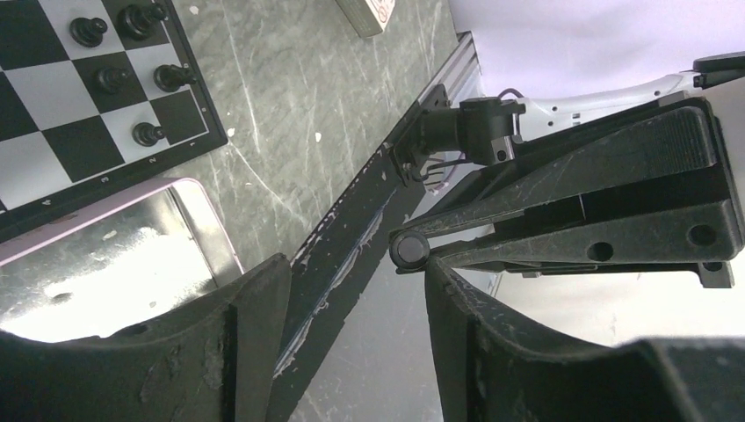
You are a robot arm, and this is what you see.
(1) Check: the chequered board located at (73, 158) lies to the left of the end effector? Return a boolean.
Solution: true
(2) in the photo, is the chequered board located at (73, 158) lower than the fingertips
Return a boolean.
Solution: False.
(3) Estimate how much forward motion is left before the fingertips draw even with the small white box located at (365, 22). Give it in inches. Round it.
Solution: About 14 in.
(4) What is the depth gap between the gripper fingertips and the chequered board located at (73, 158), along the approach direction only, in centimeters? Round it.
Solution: Roughly 8 cm ahead of the tips.
